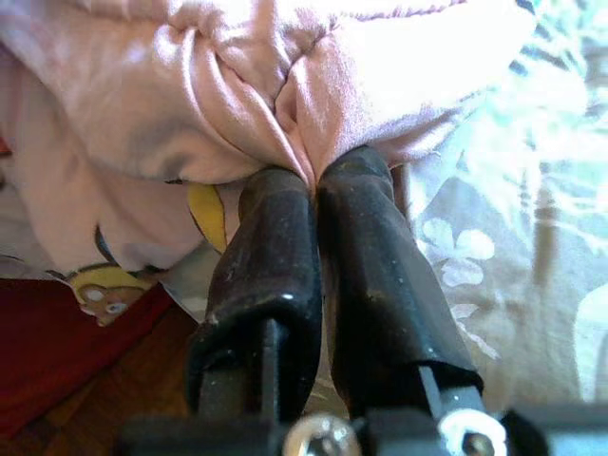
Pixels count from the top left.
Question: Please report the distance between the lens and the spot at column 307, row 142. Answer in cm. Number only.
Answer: 8.4

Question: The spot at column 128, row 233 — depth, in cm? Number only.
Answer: 23.2

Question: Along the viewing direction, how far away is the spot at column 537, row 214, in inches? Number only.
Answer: 9.2

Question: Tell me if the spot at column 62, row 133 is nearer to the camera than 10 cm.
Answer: no

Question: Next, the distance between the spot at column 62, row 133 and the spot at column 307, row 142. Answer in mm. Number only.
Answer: 211

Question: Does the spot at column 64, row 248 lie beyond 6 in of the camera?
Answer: yes

